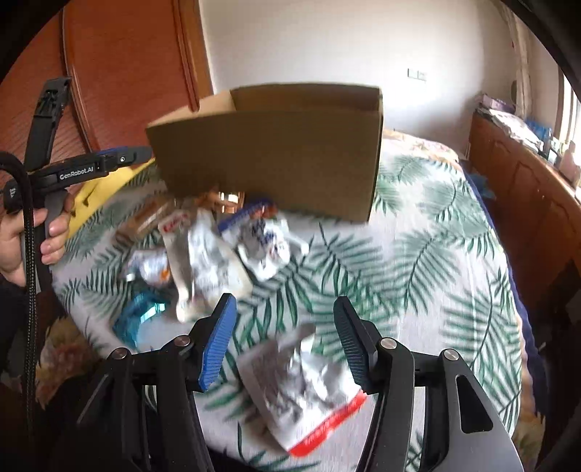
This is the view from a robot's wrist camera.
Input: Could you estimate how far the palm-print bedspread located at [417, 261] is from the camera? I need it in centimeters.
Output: 19.1
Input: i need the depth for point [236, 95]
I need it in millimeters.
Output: 387
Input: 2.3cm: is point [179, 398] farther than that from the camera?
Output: Yes
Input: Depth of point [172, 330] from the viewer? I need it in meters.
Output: 0.165
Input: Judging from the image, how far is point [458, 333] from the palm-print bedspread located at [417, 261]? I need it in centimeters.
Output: 8.3
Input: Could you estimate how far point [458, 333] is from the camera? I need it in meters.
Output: 0.133
